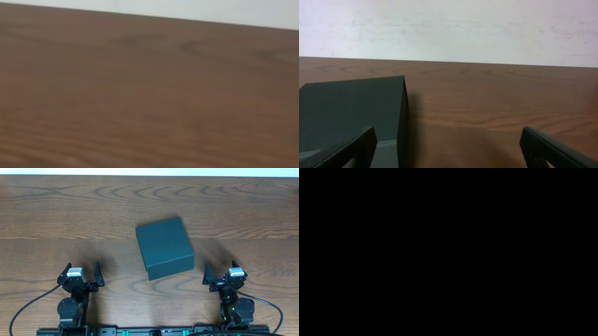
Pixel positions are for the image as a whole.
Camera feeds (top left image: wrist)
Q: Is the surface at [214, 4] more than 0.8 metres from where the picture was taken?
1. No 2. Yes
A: 1
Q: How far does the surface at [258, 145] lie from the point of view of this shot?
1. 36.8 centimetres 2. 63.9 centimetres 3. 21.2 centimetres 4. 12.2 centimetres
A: 1
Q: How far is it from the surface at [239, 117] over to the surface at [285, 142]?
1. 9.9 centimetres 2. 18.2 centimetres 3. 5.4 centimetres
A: 3
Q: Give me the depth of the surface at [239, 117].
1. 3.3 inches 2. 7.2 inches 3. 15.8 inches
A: 3
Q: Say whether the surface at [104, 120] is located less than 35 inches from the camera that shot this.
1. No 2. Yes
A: 2
